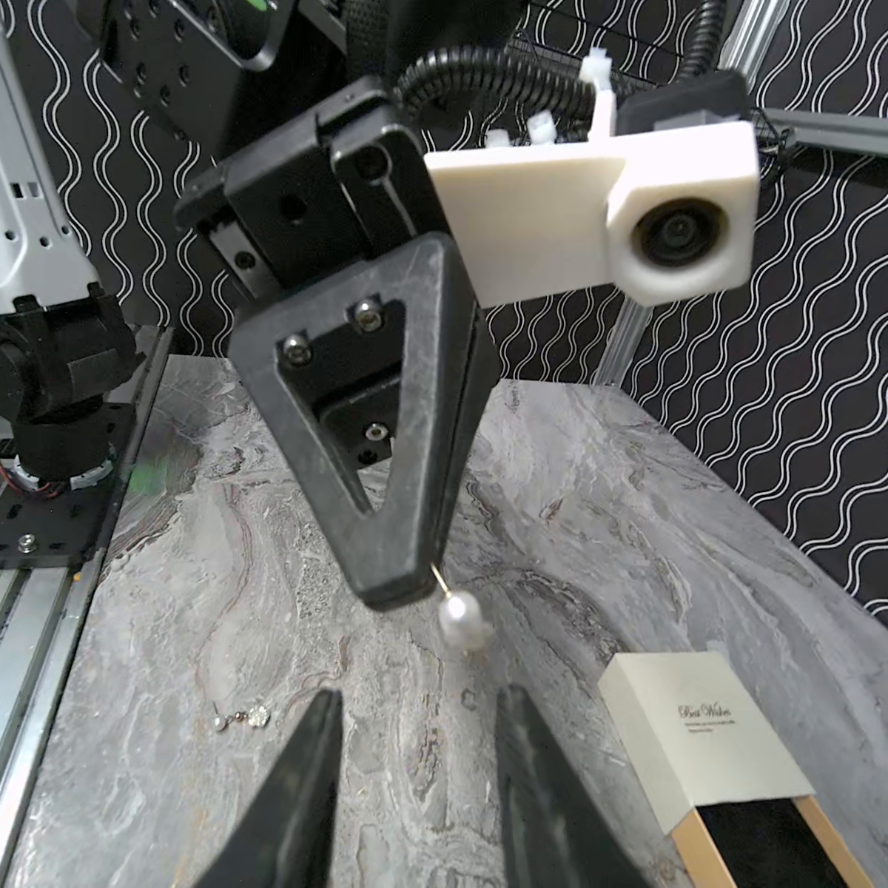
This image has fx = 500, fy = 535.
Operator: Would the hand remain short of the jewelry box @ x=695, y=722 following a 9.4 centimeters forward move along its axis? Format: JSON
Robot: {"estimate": true}
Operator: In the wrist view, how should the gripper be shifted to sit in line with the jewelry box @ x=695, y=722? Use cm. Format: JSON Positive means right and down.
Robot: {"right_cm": 17.7, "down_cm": 21.4}
